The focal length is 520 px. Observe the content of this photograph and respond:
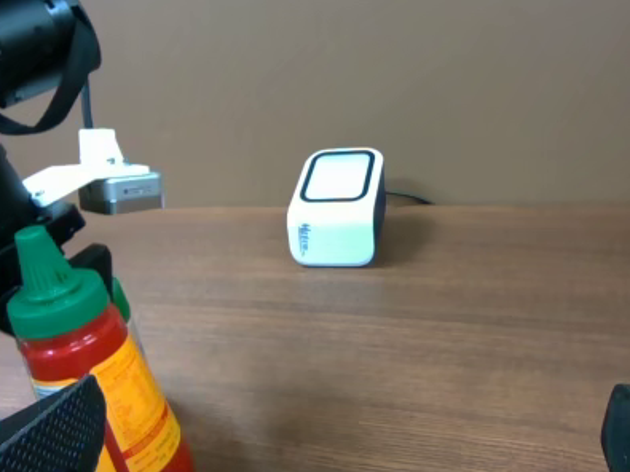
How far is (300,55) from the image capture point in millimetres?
596

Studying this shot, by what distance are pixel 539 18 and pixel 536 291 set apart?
0.909 ft

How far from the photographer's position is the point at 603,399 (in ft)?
1.039

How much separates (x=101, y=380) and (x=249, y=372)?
6.90 inches

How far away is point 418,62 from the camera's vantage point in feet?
1.829

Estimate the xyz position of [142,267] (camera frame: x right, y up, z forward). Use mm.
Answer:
(-191, -34, 596)

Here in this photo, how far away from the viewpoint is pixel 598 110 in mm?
519

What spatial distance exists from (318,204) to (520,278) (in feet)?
0.673

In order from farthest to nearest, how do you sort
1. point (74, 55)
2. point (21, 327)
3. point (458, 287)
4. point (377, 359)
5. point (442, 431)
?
point (458, 287)
point (377, 359)
point (442, 431)
point (74, 55)
point (21, 327)

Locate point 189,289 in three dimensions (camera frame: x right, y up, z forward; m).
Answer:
(-0.125, -0.053, 0.533)

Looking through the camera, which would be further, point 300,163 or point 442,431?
point 300,163

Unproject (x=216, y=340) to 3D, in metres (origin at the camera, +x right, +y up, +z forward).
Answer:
(-0.082, -0.087, 0.445)

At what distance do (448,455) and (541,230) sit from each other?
1.007 feet

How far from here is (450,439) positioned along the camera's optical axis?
1.024ft

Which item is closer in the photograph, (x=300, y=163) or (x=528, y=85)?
(x=528, y=85)

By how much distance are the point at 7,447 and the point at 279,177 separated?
0.621 m

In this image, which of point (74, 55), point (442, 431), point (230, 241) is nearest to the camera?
point (74, 55)

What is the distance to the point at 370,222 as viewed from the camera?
19.54 inches

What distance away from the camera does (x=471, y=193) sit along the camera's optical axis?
24.00 inches

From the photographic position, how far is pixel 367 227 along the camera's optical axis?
0.497 metres

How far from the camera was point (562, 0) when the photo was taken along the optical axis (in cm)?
48.2

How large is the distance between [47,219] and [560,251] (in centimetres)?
43.0

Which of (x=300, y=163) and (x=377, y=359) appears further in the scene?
(x=300, y=163)
